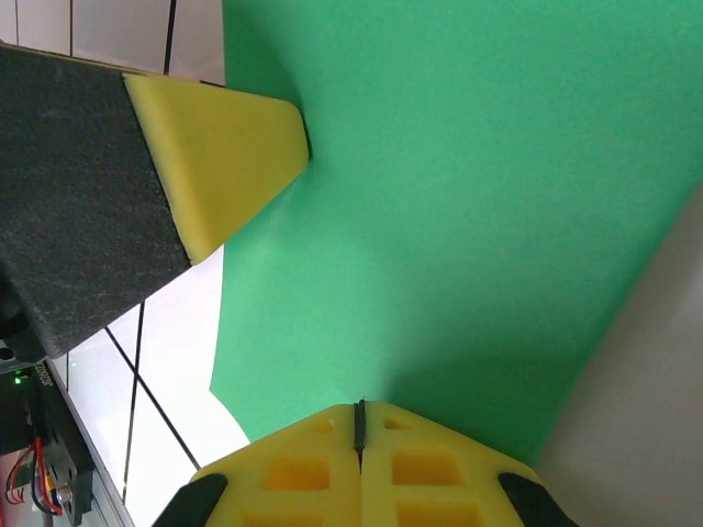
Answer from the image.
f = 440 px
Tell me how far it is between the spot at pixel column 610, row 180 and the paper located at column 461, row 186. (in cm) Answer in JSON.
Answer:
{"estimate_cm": 2.5}
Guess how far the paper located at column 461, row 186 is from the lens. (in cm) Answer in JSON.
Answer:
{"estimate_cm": 8.1}
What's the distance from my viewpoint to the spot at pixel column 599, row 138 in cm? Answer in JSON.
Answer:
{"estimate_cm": 6.5}
